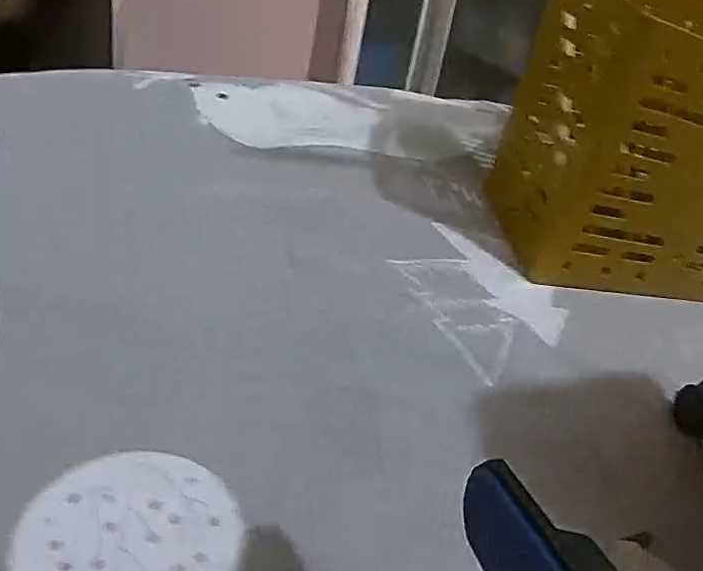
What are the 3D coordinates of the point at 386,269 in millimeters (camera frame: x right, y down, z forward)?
(14, -6, 246)

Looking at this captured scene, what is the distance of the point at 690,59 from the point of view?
0.203 meters

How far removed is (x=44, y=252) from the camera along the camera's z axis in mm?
209

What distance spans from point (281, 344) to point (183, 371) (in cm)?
3.5

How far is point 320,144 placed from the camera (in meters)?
0.305

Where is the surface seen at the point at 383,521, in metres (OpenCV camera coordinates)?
(0.011, 0.065, 0.166)

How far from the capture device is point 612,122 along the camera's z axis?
221mm

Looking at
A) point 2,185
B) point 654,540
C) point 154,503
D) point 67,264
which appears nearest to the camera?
point 154,503

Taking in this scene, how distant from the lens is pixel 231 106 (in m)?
0.309

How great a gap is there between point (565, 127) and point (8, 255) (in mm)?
229

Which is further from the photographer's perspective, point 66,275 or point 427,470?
point 66,275

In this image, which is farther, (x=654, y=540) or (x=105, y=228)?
(x=105, y=228)

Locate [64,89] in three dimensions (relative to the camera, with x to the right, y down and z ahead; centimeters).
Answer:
(-15.0, -10.8, 29.8)

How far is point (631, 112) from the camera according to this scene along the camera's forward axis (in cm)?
21.8

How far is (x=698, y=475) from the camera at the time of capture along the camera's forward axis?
207mm

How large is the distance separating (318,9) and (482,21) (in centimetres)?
43.6

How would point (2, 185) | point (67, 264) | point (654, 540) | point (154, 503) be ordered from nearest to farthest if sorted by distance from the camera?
1. point (154, 503)
2. point (654, 540)
3. point (67, 264)
4. point (2, 185)

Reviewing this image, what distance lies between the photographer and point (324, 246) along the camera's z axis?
0.248 metres

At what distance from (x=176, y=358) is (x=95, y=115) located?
16.2cm

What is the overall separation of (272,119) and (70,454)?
0.206 meters

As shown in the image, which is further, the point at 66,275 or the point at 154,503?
the point at 66,275

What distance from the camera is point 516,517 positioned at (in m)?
0.096

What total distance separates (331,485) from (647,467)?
12.1 centimetres
